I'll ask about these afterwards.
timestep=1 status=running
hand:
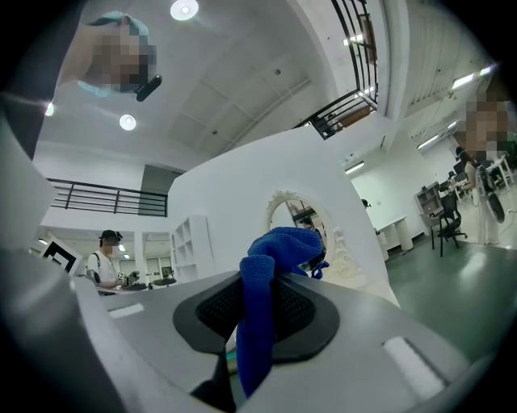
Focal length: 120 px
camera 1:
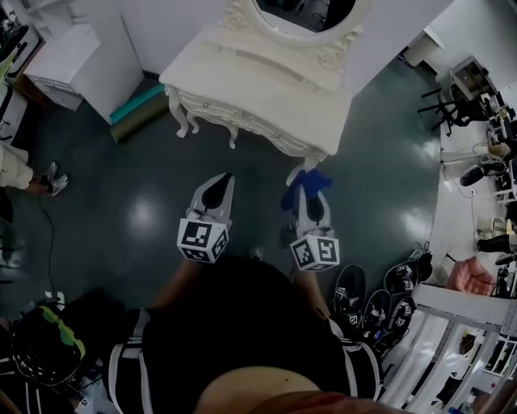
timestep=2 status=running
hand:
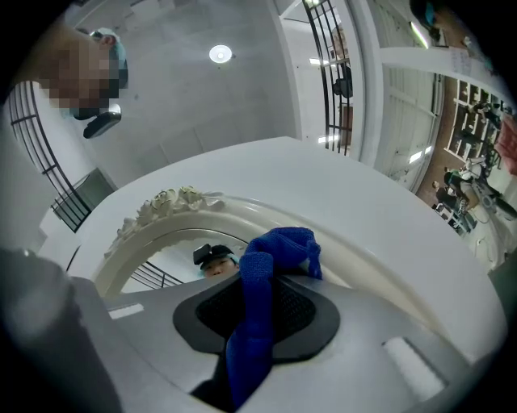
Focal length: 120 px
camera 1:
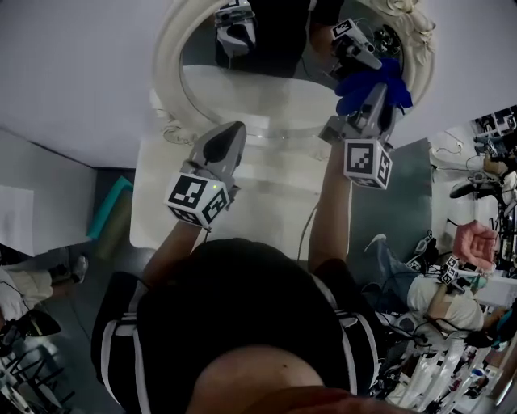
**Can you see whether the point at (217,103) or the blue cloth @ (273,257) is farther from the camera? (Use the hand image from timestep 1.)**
the point at (217,103)

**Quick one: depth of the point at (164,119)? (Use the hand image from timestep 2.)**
2.38 m

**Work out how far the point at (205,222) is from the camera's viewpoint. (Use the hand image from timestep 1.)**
1.67 m

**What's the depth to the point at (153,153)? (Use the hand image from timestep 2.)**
2.86 m

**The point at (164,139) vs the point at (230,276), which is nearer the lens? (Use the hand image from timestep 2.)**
the point at (230,276)

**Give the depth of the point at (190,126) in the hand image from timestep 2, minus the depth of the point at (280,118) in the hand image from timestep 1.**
-1.25 m

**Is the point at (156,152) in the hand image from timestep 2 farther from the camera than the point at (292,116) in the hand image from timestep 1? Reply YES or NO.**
NO

